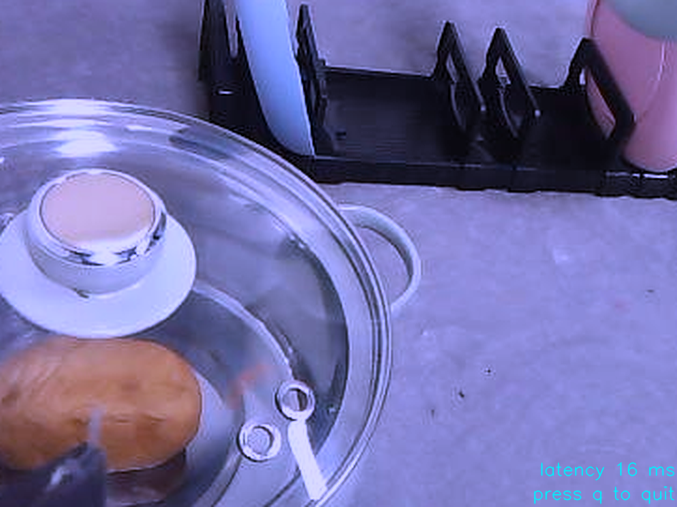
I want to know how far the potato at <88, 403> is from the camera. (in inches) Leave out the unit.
14.7

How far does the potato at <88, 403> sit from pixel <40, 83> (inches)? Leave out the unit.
13.5

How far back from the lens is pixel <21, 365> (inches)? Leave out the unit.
15.1

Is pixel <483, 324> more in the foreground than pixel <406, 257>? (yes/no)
No

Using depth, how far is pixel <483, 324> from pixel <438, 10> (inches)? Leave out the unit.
15.2

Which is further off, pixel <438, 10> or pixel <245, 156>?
pixel <438, 10>

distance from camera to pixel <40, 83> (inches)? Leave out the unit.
25.3

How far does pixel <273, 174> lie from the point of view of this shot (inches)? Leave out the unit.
17.1

